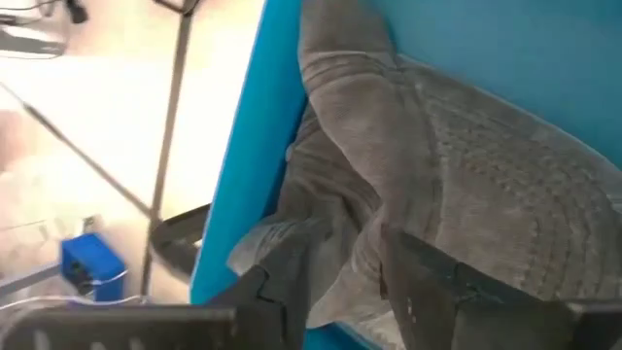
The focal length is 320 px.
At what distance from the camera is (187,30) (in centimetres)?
126.8

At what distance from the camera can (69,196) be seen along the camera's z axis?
2218 millimetres

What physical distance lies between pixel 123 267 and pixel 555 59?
2.33 meters

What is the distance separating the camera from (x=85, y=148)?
197.3 cm

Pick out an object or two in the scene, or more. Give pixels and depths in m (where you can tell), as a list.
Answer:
- grey hat (466, 164)
- blue bin (257, 126): 0.156 m

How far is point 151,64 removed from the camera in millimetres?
1478

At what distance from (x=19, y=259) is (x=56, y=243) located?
894 millimetres

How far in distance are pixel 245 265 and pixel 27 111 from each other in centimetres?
298.4

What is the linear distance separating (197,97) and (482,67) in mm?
1330

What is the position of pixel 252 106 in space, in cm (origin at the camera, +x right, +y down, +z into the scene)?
(-2.9, -3.4, 14.7)

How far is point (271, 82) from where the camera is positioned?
147mm

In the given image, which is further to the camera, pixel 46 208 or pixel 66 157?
pixel 46 208

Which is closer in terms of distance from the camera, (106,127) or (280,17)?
(280,17)

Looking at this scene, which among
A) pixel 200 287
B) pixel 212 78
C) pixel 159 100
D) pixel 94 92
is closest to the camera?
pixel 200 287

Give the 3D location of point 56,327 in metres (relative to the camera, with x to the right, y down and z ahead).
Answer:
(-0.029, 0.017, 0.035)

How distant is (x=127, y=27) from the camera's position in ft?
4.96

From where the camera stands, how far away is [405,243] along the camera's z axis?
87mm

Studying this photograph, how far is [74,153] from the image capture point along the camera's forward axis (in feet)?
6.75
